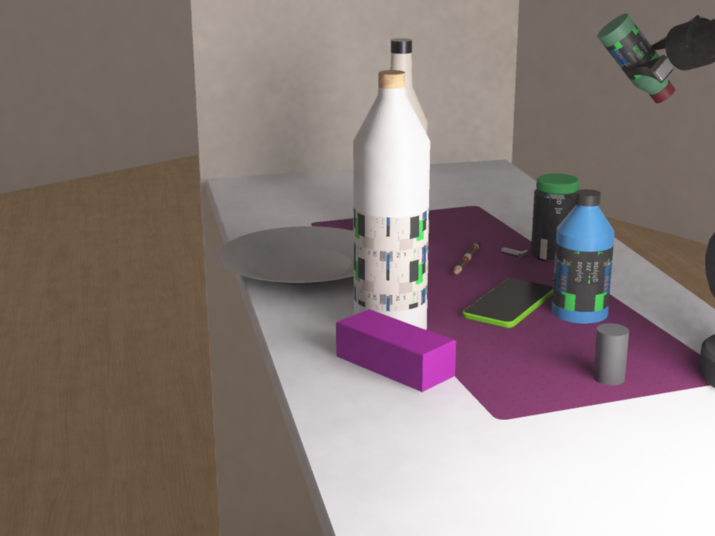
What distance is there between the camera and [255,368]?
2.124 meters

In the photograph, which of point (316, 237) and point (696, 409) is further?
point (316, 237)

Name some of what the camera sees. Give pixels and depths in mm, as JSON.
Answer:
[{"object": "pen", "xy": [466, 257], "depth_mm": 1543}, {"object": "hex key", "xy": [515, 252], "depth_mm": 1572}]

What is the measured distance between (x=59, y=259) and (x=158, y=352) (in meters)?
0.937

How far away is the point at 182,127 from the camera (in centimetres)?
521.9

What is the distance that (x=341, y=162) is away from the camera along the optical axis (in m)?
2.021

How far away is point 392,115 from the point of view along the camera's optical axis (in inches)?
47.99

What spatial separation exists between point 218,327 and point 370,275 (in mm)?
859

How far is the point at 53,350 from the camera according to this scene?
318.1 cm

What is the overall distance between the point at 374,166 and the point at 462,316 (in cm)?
24.8

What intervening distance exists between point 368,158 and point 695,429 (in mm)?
450

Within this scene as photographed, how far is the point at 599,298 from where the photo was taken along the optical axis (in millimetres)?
1339

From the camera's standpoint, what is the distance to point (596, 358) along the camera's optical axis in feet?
3.896

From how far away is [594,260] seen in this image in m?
1.318

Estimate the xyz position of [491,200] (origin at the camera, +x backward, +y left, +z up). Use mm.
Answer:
(-1837, -224, 113)

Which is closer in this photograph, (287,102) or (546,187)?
(546,187)

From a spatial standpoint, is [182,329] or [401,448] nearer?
[401,448]

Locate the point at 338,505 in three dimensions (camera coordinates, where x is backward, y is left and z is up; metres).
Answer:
(-0.967, 0.017, -0.209)
